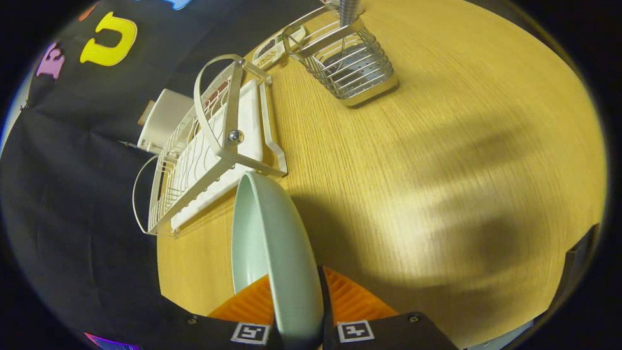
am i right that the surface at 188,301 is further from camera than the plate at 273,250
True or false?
True.
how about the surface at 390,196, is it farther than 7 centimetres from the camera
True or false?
True.
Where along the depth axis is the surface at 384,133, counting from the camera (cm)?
17.3 centimetres.
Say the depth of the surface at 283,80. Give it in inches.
12.9 inches.
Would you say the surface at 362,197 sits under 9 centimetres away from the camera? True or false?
False.
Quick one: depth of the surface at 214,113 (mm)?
443 millimetres.
